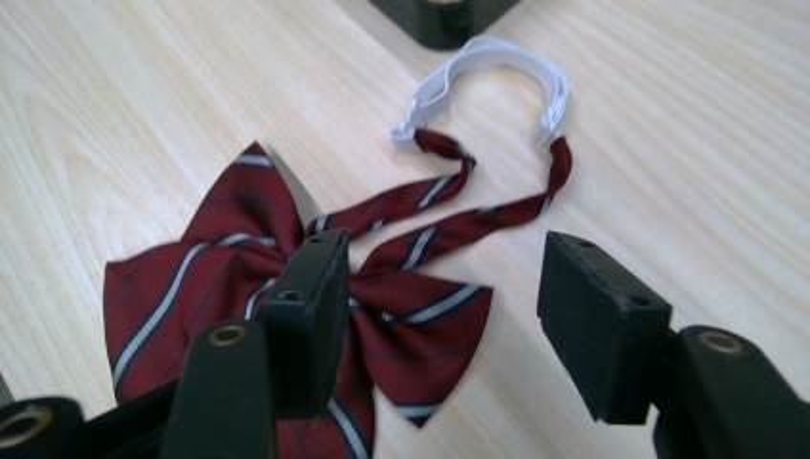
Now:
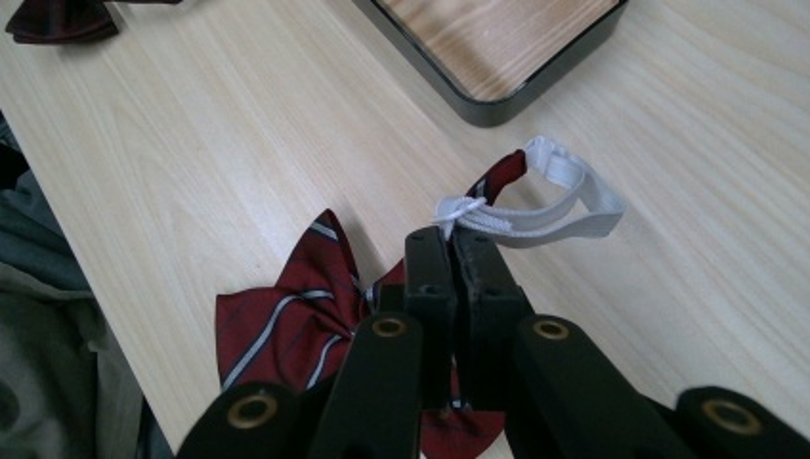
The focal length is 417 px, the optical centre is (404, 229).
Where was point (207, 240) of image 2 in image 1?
[114, 189]
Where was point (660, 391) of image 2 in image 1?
hidden
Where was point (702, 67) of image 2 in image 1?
out of view
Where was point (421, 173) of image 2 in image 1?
[376, 99]
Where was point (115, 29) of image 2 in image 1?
out of view
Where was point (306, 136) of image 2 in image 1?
[241, 69]
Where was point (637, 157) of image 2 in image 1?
[602, 74]
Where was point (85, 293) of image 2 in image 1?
out of view
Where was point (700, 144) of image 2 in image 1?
[661, 58]
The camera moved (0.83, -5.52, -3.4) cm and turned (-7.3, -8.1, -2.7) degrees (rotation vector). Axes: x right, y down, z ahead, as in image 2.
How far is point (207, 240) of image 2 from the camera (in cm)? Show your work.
In image 1: (114, 189)
Lens distortion: small
Without the rotation = (114, 189) rotated by (7.3, 8.1, 2.7) degrees = (192, 128)
Disparity in y = 128 - 240 = -112 px
Pixels from centre = 128 - 229 = -101 px
Depth = (focal length · move down - pixels from centre · move ahead) / disparity = (417 · (-5.52) - (-101) · (-3.4)) / (-112) = (-2301.84 - 343.4) / (-112) = -2645.24 / (-112) = 23.6 cm
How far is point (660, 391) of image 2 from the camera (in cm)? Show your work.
In image 1: hidden, so can't triangulate
Estimated depth ≈ 18.3 cm
